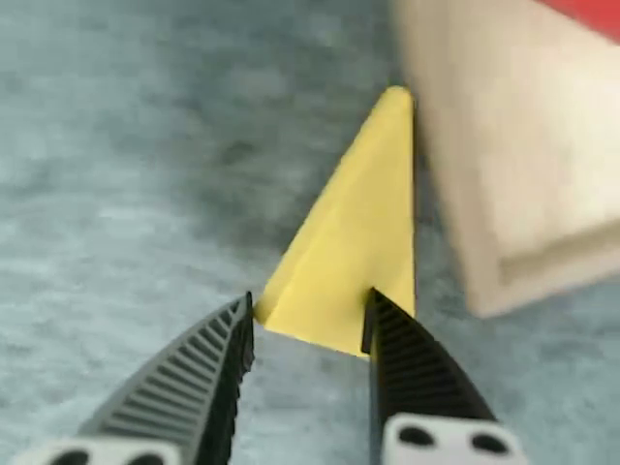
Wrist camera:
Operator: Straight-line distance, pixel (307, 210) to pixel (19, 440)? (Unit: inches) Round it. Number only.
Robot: 6
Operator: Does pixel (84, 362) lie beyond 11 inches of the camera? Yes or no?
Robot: no
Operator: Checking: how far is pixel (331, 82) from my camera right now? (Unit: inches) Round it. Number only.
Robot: 4
